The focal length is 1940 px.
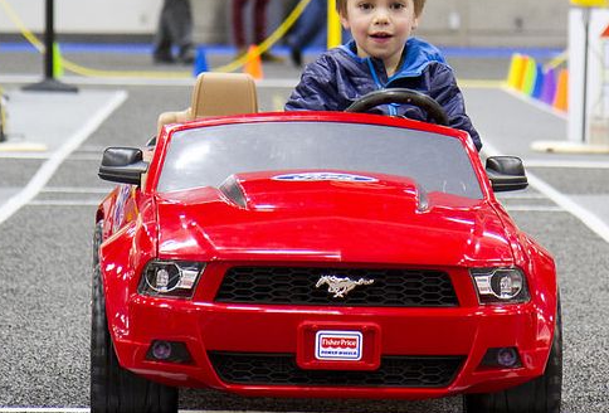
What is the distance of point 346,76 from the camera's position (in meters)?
6.76

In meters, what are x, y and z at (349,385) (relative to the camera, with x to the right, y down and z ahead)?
(0.12, 0.50, 5.38)

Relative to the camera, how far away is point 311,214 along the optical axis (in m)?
5.52

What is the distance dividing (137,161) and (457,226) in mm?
1238

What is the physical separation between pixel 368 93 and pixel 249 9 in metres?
22.8

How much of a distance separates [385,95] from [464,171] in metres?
0.44

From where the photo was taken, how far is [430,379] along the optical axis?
17.7 feet

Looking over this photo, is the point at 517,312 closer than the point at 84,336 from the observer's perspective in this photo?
Yes

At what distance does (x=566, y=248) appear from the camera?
10183mm

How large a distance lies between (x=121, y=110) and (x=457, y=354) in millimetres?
13320

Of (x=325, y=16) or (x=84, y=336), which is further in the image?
(x=325, y=16)

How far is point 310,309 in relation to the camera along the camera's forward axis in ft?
17.3

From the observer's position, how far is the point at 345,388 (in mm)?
5366

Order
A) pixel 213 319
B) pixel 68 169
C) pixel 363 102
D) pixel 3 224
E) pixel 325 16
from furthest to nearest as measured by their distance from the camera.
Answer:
1. pixel 325 16
2. pixel 68 169
3. pixel 3 224
4. pixel 363 102
5. pixel 213 319

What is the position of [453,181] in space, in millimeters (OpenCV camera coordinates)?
(470, -77, 6106)

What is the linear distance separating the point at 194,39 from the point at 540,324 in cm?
2473

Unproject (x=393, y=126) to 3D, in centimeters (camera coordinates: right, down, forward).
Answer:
(29, -26, 629)

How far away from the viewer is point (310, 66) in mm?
6974

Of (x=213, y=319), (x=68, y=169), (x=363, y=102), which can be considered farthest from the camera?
(x=68, y=169)

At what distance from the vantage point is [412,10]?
671 centimetres

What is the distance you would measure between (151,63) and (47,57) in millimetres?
4631

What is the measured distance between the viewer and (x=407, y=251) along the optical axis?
534cm

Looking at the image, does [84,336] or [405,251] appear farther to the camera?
[84,336]
